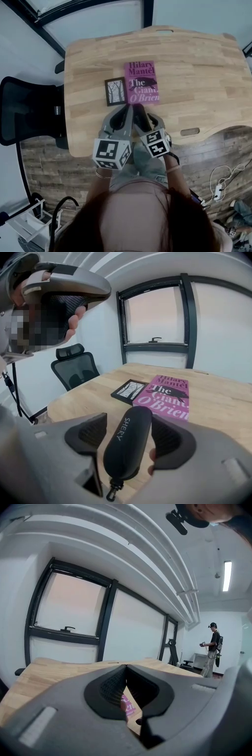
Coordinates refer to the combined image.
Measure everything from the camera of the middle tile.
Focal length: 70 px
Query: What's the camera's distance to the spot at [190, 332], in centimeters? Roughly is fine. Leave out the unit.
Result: 52
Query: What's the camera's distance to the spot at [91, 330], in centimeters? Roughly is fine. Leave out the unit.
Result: 98
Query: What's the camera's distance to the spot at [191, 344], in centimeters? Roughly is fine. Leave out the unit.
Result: 56
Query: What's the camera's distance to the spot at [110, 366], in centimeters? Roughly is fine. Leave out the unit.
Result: 103
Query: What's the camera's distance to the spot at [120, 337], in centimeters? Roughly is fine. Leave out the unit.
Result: 102
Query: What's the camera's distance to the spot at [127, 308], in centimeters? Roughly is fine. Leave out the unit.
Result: 84
